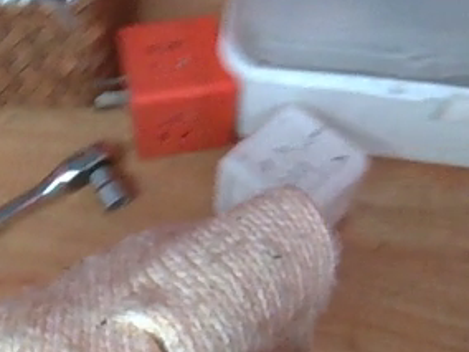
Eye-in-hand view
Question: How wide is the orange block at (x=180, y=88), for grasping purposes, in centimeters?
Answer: 5.7 cm

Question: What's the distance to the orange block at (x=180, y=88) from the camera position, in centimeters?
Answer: 34.9 cm

